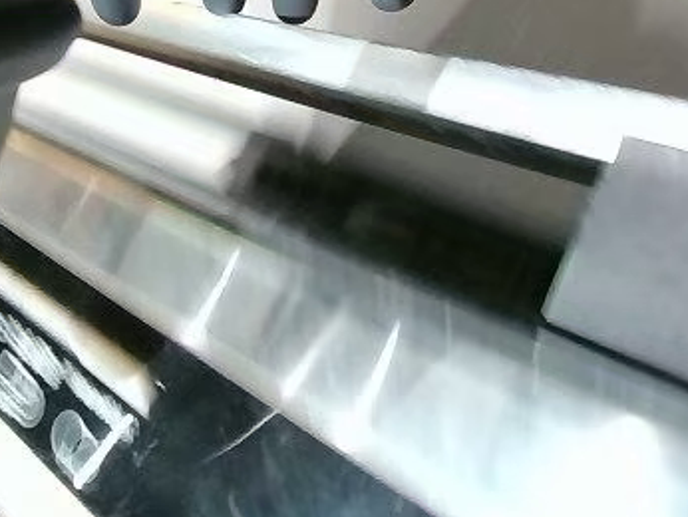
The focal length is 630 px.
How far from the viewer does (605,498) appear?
0.135 meters

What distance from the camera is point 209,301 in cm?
17.7

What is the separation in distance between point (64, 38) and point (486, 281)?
0.375 ft

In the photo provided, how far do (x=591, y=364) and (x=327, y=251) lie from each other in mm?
65

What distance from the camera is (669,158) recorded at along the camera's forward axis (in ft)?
0.454

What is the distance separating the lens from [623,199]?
0.459 ft

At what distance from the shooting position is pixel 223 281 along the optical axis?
17.8cm

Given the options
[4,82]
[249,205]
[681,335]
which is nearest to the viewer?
[4,82]

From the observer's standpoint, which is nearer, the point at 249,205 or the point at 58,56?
the point at 58,56

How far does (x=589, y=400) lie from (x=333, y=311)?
59mm

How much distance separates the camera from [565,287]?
14.3cm

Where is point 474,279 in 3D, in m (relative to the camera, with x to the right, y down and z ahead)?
(0.030, 0.004, 0.158)

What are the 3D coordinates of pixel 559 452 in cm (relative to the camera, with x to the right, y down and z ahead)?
(4.1, 3.8, 13.9)

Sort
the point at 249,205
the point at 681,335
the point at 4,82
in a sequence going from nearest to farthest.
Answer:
1. the point at 4,82
2. the point at 681,335
3. the point at 249,205

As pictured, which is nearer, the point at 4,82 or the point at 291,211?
the point at 4,82

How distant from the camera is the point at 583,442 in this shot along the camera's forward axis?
5.42 inches

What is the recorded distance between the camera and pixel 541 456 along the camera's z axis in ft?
0.461

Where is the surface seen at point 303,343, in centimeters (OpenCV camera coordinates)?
(-1.1, 2.2, 16.8)

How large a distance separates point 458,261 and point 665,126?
0.051 metres

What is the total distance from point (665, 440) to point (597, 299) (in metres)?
0.027

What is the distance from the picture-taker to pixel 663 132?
5.61 inches

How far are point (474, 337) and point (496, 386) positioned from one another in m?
0.012

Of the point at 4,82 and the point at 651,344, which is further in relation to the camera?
the point at 651,344
